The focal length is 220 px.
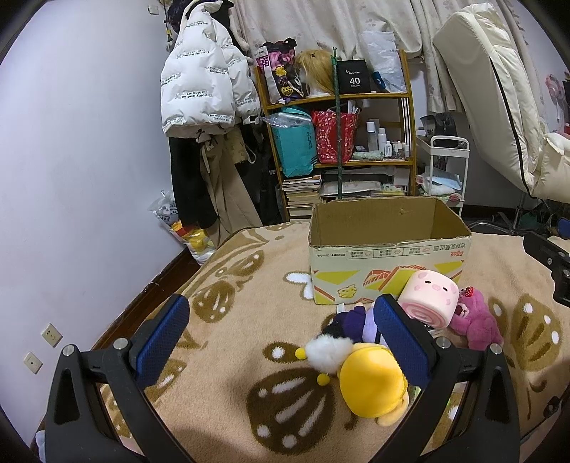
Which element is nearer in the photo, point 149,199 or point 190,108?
point 190,108

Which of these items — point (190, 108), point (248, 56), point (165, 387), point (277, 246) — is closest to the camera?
point (165, 387)

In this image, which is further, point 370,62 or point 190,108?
point 370,62

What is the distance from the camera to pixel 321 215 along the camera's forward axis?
1.306ft

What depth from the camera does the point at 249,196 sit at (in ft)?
3.578

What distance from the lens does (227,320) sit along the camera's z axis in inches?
13.30

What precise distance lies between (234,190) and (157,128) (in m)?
0.598

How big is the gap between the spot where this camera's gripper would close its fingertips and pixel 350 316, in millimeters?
179

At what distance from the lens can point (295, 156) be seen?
0.967 m

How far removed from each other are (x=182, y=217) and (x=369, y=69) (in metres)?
1.149

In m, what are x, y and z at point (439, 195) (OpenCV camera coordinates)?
(0.675, -0.159, 0.760)

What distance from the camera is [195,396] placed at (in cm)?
21.6

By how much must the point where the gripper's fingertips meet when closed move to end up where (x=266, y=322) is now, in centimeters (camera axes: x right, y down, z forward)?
(-2.3, 10.2, 18.5)

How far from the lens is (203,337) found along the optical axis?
0.323 m

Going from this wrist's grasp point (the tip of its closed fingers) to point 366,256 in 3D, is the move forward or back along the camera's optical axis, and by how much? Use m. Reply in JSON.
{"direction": "forward", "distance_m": 0.134}

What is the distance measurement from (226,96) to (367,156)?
2.241ft

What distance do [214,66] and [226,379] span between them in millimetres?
939

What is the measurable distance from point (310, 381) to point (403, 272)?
0.619 feet

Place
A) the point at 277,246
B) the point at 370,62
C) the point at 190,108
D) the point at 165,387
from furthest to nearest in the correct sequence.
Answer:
the point at 370,62
the point at 190,108
the point at 277,246
the point at 165,387

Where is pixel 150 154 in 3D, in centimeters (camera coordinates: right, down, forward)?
(-70.6, -41.8, 97.4)

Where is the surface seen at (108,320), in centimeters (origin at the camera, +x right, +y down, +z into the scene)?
(-86.4, 43.9, 77.4)

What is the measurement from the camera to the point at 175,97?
603mm

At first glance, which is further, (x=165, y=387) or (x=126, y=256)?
(x=126, y=256)

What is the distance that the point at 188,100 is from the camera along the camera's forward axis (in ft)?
2.019

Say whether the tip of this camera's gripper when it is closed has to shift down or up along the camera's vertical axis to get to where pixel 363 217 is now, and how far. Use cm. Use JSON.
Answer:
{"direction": "up", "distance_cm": 6.2}

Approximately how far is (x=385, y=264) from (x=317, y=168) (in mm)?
869

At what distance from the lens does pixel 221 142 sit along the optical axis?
96.2cm
